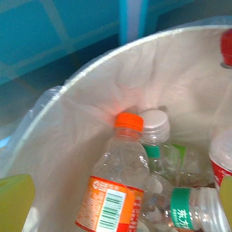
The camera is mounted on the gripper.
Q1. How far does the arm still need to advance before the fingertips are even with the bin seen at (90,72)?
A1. Approx. 3.9 centimeters

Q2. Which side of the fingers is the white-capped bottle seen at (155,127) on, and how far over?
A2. Right: 3.2 centimeters

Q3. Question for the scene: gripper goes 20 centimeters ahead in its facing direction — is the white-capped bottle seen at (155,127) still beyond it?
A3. No

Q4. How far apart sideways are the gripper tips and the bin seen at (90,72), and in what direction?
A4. Left: 2.1 centimeters

